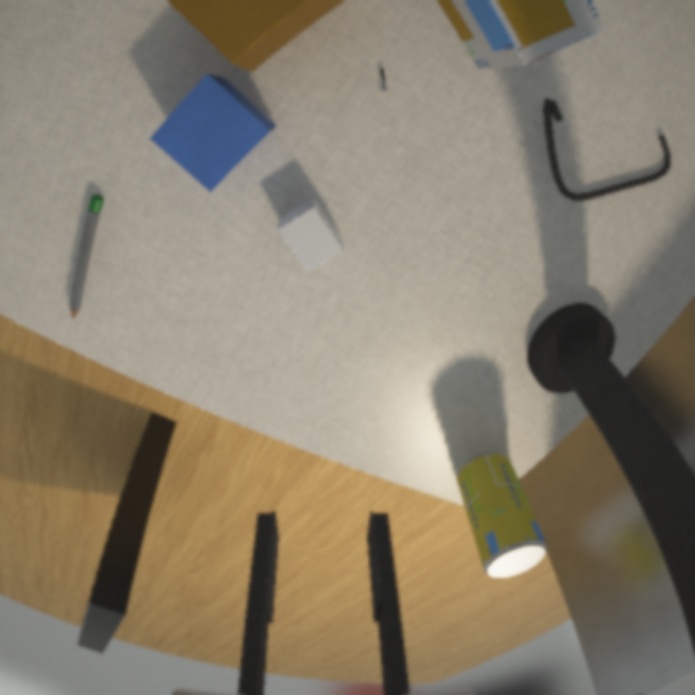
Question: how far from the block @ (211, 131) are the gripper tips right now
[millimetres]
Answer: 208 mm

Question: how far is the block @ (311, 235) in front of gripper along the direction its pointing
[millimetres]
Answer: 211 mm

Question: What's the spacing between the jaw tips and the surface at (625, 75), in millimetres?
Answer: 363 mm

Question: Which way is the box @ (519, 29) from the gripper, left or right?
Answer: right

